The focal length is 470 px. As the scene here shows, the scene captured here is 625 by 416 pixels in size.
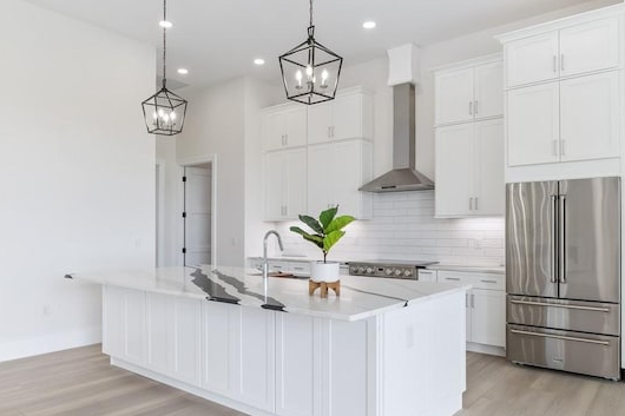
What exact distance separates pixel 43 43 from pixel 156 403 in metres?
3.69

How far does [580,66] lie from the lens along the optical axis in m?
4.06

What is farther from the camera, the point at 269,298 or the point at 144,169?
the point at 144,169

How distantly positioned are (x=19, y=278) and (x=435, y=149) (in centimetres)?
443

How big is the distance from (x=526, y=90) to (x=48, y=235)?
4.75 m

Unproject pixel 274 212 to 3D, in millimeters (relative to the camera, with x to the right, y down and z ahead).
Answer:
(-551, 71, 6680)

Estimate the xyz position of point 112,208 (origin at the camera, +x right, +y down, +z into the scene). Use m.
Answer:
(-2.23, 0.00, 5.14)

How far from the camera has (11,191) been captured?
4322 millimetres

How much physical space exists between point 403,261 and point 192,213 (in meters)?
3.98

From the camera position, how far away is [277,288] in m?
3.02

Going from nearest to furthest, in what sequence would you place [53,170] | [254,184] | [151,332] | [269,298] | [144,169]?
[269,298], [151,332], [53,170], [144,169], [254,184]

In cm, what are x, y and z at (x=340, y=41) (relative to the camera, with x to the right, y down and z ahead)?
(32, -193, 553)

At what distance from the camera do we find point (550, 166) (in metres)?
4.16

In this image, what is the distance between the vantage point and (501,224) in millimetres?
5049

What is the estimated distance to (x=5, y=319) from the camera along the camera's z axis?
426 centimetres

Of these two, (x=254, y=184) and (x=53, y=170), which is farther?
(x=254, y=184)

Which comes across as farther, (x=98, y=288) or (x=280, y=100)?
(x=280, y=100)

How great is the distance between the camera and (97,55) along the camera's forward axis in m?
5.08

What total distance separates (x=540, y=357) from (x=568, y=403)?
81 centimetres

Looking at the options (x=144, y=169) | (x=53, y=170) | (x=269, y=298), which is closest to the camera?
(x=269, y=298)

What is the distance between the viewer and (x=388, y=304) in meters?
2.34

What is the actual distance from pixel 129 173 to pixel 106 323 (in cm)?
189

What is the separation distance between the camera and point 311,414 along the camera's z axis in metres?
2.60
